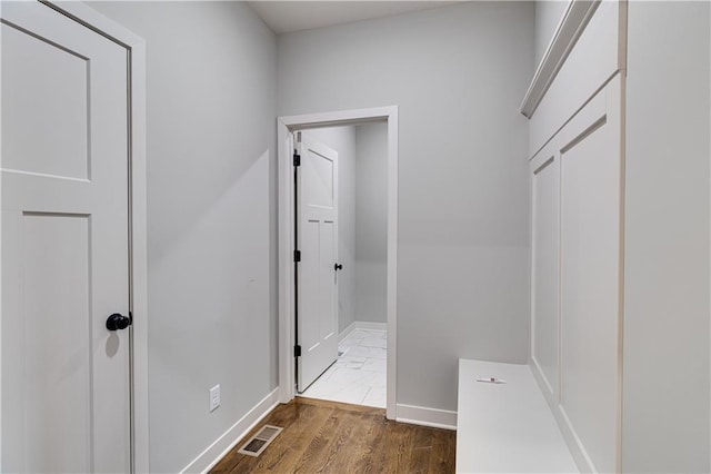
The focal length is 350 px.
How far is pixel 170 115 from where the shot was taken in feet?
5.46

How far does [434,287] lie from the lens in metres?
2.32

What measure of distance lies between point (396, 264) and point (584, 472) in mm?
1437

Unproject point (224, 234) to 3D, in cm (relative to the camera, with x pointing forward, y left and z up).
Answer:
(204, 75, 2)

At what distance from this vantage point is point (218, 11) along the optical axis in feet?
6.49

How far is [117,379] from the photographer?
4.65 ft

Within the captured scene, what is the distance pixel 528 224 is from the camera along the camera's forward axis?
2.15 metres

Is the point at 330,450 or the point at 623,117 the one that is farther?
the point at 330,450

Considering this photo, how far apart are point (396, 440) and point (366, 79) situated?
2.34 metres

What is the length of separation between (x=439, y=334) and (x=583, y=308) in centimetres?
123

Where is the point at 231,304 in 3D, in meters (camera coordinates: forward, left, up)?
(2.11, 0.74, -0.40)

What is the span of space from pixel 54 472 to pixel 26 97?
1.24 m

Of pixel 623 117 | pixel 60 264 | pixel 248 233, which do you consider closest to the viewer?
pixel 623 117

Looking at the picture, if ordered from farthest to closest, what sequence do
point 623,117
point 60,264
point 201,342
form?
point 201,342
point 60,264
point 623,117

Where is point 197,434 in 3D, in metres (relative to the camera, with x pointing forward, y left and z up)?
(1.83, 0.82, -1.02)

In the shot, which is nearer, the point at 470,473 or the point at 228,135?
the point at 470,473

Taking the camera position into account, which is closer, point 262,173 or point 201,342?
point 201,342

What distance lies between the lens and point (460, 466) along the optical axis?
1289 mm

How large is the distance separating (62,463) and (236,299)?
3.42 feet

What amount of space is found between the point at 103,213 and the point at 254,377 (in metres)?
1.45

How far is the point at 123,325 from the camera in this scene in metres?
1.41

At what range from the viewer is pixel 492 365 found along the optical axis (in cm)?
217

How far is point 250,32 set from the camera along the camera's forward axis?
7.50ft
